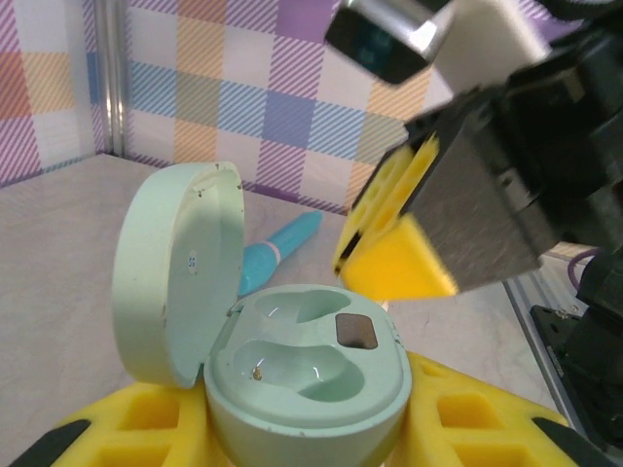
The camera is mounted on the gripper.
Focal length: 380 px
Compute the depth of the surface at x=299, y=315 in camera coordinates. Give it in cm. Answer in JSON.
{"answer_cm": 9.4}
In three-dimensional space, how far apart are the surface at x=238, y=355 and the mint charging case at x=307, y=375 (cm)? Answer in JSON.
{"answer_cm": 1.3}
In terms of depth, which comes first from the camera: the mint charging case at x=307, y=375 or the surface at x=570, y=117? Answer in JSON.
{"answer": "mint charging case at x=307, y=375"}
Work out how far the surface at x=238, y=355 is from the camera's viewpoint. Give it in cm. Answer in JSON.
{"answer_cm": 7.2}
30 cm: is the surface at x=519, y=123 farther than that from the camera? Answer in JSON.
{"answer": false}
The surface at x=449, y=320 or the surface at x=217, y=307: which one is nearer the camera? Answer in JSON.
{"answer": "surface at x=217, y=307"}
